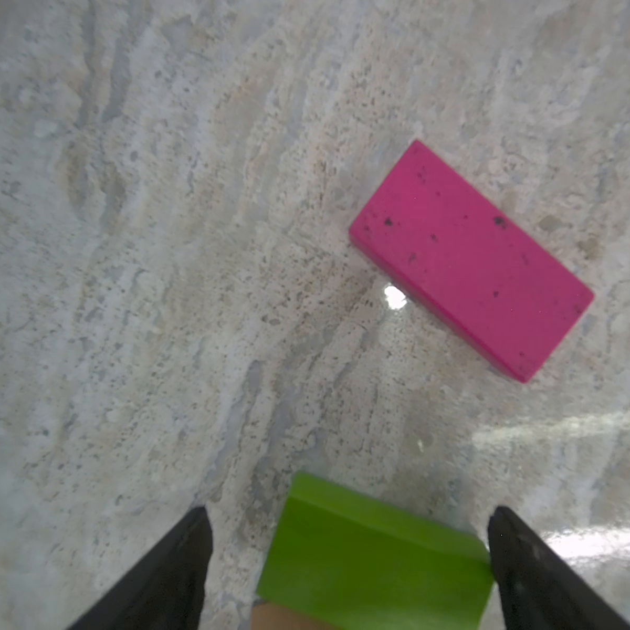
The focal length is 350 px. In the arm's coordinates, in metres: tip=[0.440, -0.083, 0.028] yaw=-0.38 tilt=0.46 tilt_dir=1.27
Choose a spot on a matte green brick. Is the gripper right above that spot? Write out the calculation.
Matte green brick: pixel (375, 555)
Spot straight below the gripper: (352, 520)
Error right in the image ≈ 0.005 m
Error up in the image ≈ -0.005 m
Image right, in the arm's axes = (cos(yaw), sin(yaw)) = (cos(-0.38), sin(-0.38)) = (0.929, -0.371)
Image up, in the arm's axes = (-sin(yaw), cos(yaw)) = (0.371, 0.929)
Move = error right · image right + error up · image up = 0.005 · (0.929, -0.371) + (-0.005) · (0.371, 0.929) = (0.003, -0.007) m
New position = tip + move = (0.440, -0.083) + (0.003, -0.007) = (0.443, -0.090) m
Distance to move = √(0.003² + (-0.007)²) = 0.008 m
Lined up (within 0.02 m)? 0.008 < 0.02, so yes
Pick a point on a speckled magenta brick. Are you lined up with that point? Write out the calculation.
Speckled magenta brick: pixel (472, 261)
Spot straight below the gripper: (352, 520)
Error right in the image ≈ 0.031 m
Error up in the image ≈ 0.065 m
Image right, in the arm's axes = (cos(yaw), sin(yaw)) = (cos(-0.38), sin(-0.38)) = (0.929, -0.371)
Image up, in the arm's axes = (-sin(yaw), cos(yaw)) = (0.371, 0.929)
Move = error right · image right + error up · image up = 0.031 · (0.929, -0.371) + 0.065 · (0.371, 0.929) = (0.053, 0.049) m
New position = tip + move = (0.440, -0.083) + (0.053, 0.049) = (0.493, -0.034) m
Distance to move = √(0.053² + 0.049²) = 0.072 m
Lined up (within 0.02 m)? 0.072 ≥ 0.02, so no
